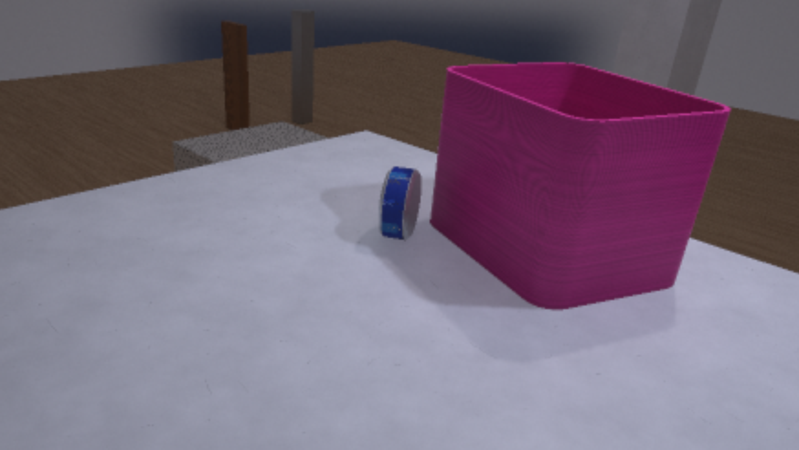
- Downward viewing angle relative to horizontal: 23°
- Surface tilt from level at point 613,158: 90°
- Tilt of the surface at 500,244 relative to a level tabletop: 90°
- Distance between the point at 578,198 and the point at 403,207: 20 centimetres
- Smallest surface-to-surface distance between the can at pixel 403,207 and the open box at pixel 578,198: 2 centimetres
